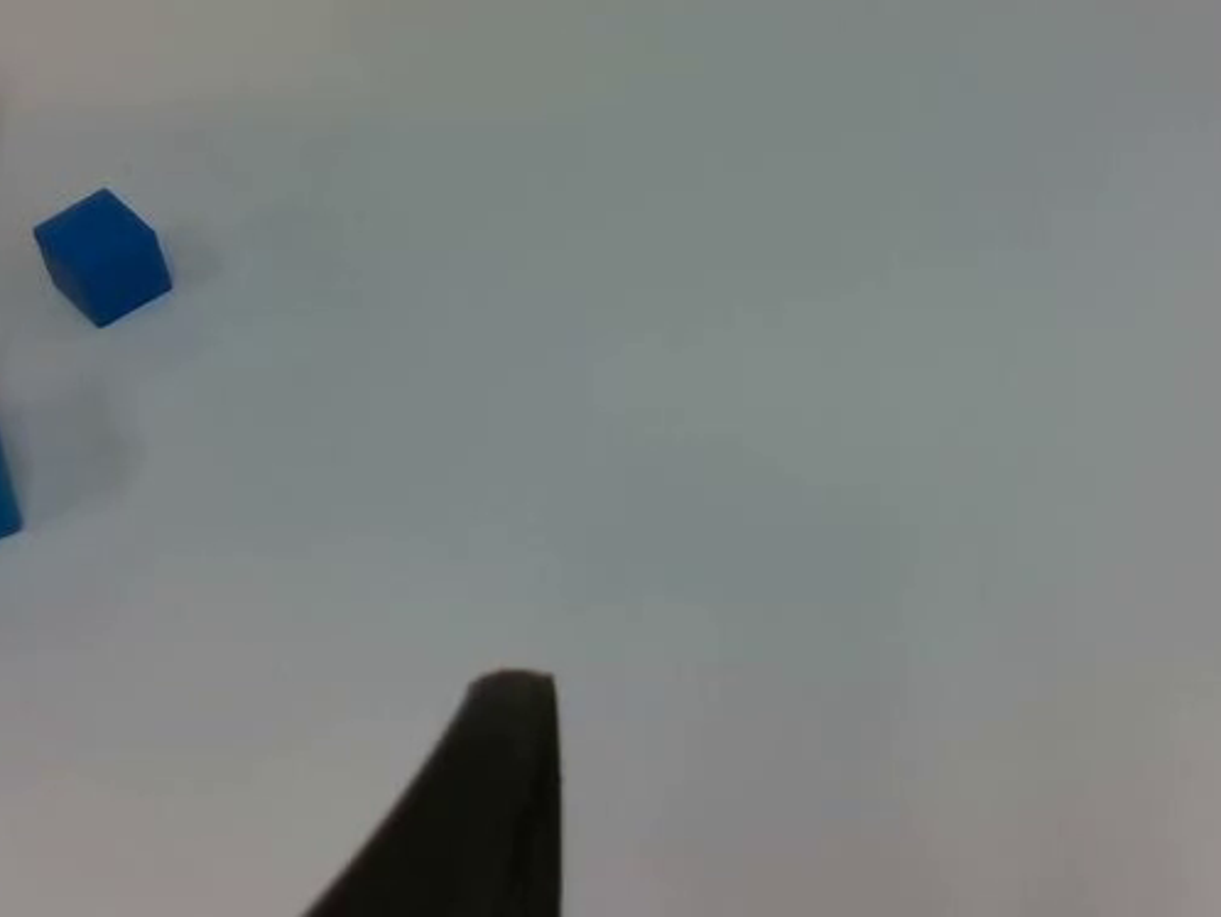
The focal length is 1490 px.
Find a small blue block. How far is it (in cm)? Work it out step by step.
Position in the image: (99, 258)
Opposite edges: (74, 205), (134, 312)
Size in pixels = √((134 − 74)² + (312 − 205)²) = 123 px
True size ≈ 4.1 cm
Depth = focal length × true size / size in pixels = 1490 × 4.1 / 123 = 49.7 cm
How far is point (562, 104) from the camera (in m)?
0.59
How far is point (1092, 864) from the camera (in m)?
0.40
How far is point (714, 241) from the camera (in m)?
0.54
